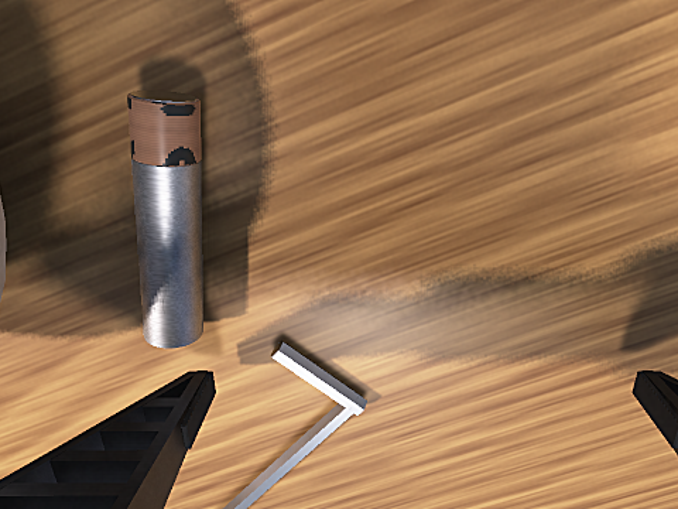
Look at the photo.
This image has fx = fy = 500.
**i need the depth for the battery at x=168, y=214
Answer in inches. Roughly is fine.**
I'd say 3 in.

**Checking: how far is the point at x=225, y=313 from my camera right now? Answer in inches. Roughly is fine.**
That's 4 in.

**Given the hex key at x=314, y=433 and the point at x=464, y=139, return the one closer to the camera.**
The point at x=464, y=139 is closer to the camera.

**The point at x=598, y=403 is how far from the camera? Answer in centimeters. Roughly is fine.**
Depth: 11 cm.

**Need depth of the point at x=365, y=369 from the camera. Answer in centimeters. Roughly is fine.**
The point at x=365, y=369 sits about 11 cm away.

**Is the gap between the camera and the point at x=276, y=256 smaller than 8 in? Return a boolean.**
true

